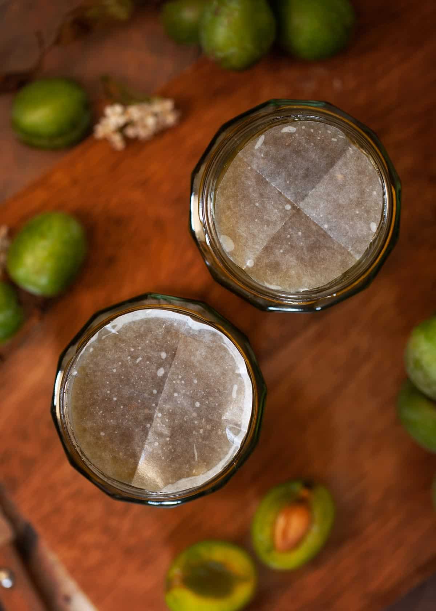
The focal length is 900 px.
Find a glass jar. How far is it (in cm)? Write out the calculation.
Position in the image: (157, 399)
Opposite edges: (57, 429), (260, 372)
Size in pixels = sqrt((260 - 57)**2 + (429 - 372)**2) = 211 px
Real size ~ 7.9 cm
Depth = focal length * real size / size in pixels = 900 * 7.9 / 211 = 33.7 cm
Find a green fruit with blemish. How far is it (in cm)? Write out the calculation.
Position in the image: (292, 524)
Opposite edges: (265, 564), (319, 484)
Size in pixels = sqrt((319 - 265)**2 + (564 - 484)**2) = 97 px
Real size ~ 4.1 cm
Depth = focal length * real size / size in pixels = 900 * 4.1 / 97 = 38.0 cm
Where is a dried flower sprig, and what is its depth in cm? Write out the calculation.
Position in the image: (135, 121)
Opposite edges: (94, 132), (177, 110)
Size in pixels = sqrt((177 - 94)**2 + (132 - 110)**2) = 86 px
Real size ~ 3.7 cm
Depth = focal length * real size / size in pixels = 900 * 3.7 / 86 = 38.7 cm
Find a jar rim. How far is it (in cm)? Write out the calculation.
Position in the image: (77, 350)
Opposite edges: (80, 473), (231, 324)
Size in pixels = sqrt((231 - 80)**2 + (473 - 324)**2) = 212 px
Real size ~ 8.1 cm
Depth = focal length * real size / size in pixels = 900 * 8.1 / 212 = 34.4 cm
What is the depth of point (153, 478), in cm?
33.9
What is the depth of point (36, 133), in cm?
38.9
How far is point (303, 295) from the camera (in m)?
0.341
